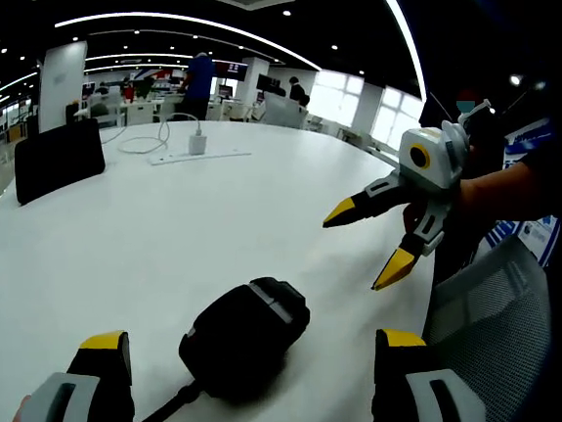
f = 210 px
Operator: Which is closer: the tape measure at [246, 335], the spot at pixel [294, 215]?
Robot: tape measure at [246, 335]
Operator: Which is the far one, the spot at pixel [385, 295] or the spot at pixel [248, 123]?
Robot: spot at pixel [248, 123]
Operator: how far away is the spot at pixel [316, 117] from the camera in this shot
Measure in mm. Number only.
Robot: 5483
